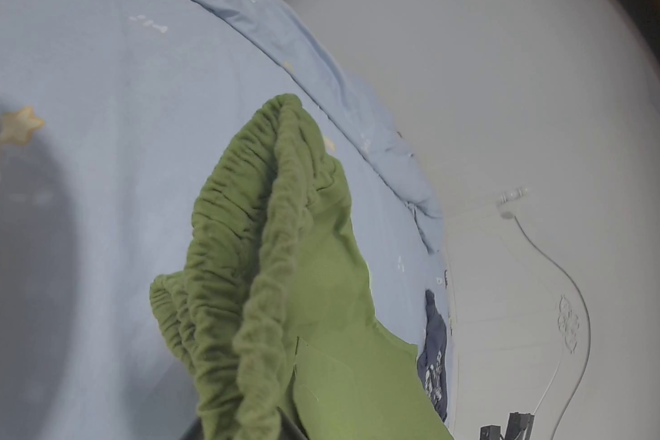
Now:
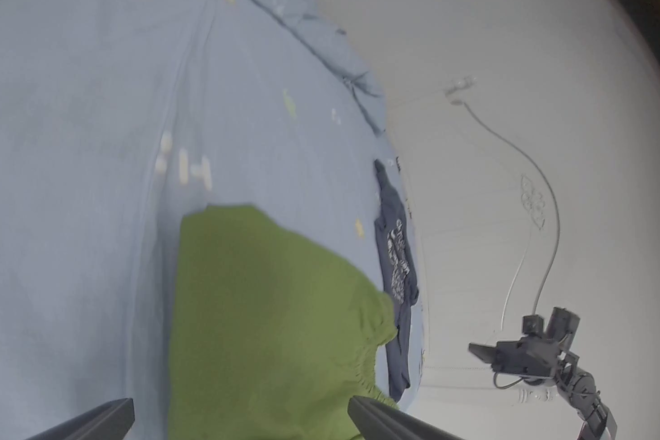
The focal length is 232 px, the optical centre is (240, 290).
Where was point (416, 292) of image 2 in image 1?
[444, 415]
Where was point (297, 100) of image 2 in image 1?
[374, 265]
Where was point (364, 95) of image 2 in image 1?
[424, 217]
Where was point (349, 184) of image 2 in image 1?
[402, 336]
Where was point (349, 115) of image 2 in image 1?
[410, 249]
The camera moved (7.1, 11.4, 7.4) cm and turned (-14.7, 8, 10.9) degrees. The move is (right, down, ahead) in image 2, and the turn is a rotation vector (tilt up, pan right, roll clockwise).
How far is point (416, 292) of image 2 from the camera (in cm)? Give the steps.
Match in image 1: (444, 415)
Lens distortion: too large to triangulate
Depth by eye: about 60.1 cm
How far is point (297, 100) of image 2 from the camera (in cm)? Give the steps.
Match in image 1: (374, 265)
Lens distortion: too large to triangulate
Depth by eye: about 28.5 cm
